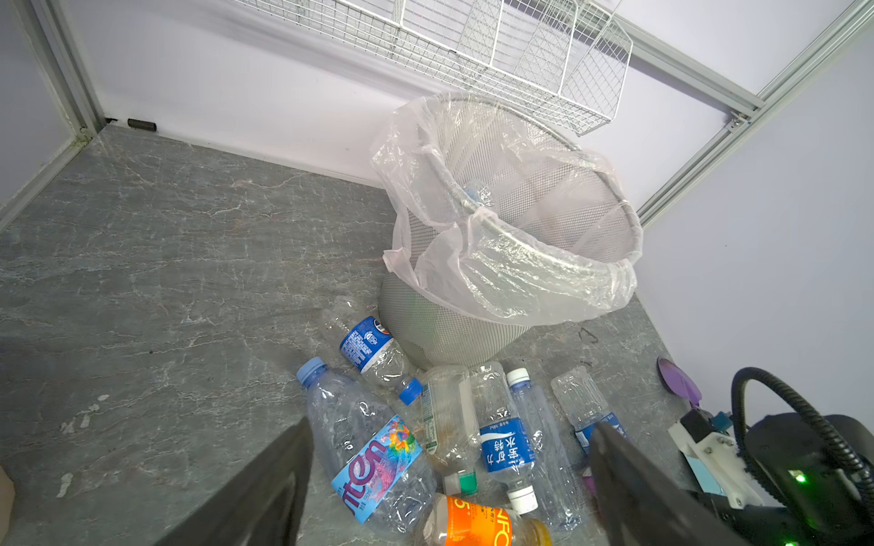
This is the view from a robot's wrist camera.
Input: what sideways move puts the gripper in line with the colourful-labelled bottle at pixel x=378, y=463? Roughly is fine.
Output: Just about 64 mm left.
Input: Does the TCP fall short of the colourful-labelled bottle at pixel x=378, y=463 after 200 mm along its heading? Answer yes or no.
Output: no
Input: From what the wrist cam shows, up or down to be dead-on the colourful-labelled bottle at pixel x=378, y=463?
Output: Should be down.
